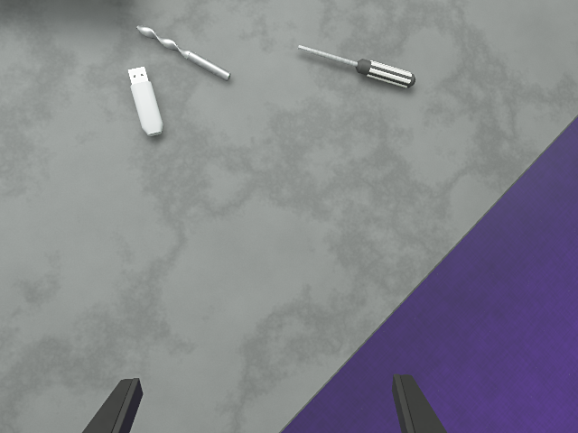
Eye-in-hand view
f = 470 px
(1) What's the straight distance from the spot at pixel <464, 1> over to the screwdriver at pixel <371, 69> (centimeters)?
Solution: About 11.4 cm.
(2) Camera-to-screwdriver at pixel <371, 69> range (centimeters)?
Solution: About 36.5 cm.
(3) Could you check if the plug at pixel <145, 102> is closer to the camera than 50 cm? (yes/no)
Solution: Yes.
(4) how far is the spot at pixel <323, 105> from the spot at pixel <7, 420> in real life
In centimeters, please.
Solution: About 31.3 cm.
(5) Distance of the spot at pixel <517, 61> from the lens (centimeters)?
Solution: About 40.1 cm.
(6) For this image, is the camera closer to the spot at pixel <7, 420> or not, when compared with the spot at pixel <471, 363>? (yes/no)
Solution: Yes.
